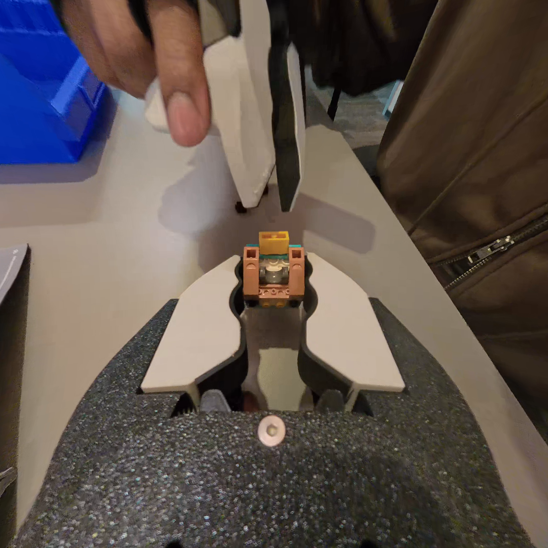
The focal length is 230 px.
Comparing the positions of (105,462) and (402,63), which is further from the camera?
(402,63)

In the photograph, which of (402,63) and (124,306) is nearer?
(124,306)

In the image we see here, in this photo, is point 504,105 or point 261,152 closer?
point 261,152

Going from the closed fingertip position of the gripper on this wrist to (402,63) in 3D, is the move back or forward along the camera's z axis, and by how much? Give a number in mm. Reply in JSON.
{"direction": "forward", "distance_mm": 125}

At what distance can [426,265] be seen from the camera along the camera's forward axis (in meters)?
0.22

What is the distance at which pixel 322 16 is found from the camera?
0.24 m

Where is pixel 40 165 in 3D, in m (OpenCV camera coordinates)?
(-0.248, -0.116, 0.244)

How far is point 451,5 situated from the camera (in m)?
0.19

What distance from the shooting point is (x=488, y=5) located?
0.545ft

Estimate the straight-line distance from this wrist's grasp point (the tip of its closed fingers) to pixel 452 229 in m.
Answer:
0.19

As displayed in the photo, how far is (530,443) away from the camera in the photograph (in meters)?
0.15

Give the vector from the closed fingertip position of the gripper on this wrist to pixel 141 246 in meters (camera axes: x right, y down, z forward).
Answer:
(-0.117, -0.015, 0.061)

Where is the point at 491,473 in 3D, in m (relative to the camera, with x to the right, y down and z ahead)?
(0.044, 0.041, 0.047)

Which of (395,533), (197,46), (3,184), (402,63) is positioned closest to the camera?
(395,533)

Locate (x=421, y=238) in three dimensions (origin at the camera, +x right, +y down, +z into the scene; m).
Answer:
(0.161, -0.039, 0.250)

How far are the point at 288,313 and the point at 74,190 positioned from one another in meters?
0.24

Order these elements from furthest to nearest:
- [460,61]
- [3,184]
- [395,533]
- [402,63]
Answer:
1. [402,63]
2. [3,184]
3. [460,61]
4. [395,533]

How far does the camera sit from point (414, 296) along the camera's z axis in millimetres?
203

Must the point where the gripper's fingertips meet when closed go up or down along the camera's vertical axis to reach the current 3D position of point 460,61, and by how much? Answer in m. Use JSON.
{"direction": "up", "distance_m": 0.164}

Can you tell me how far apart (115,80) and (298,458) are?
7.53 inches

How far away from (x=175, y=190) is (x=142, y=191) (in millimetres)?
33

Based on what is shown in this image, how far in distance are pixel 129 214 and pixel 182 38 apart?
0.575 feet

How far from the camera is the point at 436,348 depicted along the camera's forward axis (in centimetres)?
18.2

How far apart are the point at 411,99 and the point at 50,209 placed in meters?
0.37

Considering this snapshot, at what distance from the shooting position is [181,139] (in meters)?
0.10

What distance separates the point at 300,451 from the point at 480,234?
24.7 cm

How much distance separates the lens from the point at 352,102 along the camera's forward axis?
215.5 centimetres
